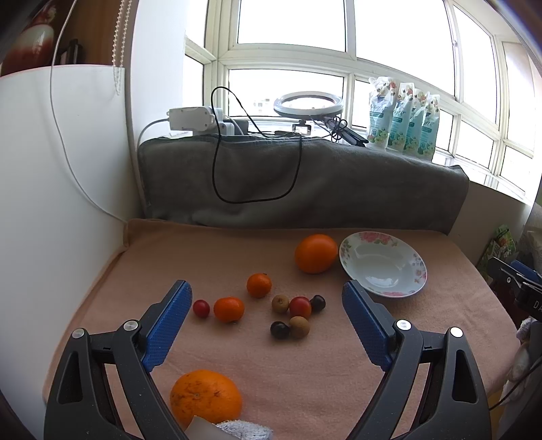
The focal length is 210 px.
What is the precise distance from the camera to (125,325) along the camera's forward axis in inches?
2.54

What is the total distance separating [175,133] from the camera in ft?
1.331

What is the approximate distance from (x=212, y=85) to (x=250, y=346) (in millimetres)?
1123

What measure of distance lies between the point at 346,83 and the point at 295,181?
942mm

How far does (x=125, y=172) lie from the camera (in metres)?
0.361

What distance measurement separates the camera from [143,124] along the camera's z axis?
378 millimetres

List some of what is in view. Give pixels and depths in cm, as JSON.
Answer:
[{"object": "peach-covered table", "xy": [339, 379], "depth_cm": 18.3}]

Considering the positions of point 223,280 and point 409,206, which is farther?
point 409,206

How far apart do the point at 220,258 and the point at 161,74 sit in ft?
1.653

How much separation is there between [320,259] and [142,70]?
551 mm

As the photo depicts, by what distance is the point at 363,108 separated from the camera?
3.200 ft

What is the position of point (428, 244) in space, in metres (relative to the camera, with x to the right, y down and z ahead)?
(0.399, 0.048, 0.402)

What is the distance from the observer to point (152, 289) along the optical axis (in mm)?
293

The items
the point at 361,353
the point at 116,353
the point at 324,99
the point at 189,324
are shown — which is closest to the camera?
the point at 116,353

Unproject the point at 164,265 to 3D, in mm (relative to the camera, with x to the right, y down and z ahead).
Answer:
(-187, 74, 343)

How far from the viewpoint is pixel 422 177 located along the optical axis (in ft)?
1.207

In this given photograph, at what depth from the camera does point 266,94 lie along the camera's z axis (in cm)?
98.8

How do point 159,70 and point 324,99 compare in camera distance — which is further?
point 324,99
